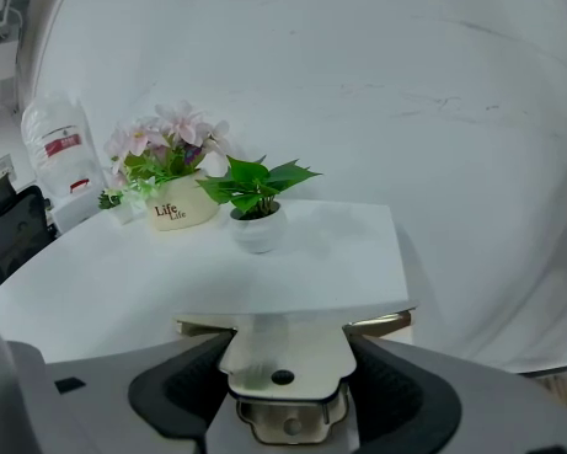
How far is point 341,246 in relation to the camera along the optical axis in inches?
7.62

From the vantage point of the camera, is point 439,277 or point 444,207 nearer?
point 444,207

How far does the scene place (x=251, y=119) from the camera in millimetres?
343

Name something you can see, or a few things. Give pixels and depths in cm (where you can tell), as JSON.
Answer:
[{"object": "board", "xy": [294, 295], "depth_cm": 14.2}, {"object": "table", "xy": [116, 288]}]

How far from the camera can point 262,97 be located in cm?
31.4

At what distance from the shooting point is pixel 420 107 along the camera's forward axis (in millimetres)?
226

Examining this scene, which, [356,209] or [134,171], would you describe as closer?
[134,171]

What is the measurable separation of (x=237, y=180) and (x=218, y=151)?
5.59 inches

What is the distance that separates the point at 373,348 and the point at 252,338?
6.4cm

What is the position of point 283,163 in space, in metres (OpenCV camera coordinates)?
(0.000, -0.126, 0.359)

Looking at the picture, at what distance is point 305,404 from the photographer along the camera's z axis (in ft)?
0.193

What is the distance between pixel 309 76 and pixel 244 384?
1.272 ft

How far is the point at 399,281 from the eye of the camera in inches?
5.53

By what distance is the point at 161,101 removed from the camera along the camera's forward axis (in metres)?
0.394

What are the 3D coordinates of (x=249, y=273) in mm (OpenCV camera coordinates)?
(-33, 44, 172)

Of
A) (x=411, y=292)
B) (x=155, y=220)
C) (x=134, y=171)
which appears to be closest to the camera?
(x=134, y=171)

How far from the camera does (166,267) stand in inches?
7.73

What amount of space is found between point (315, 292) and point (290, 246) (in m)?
0.070
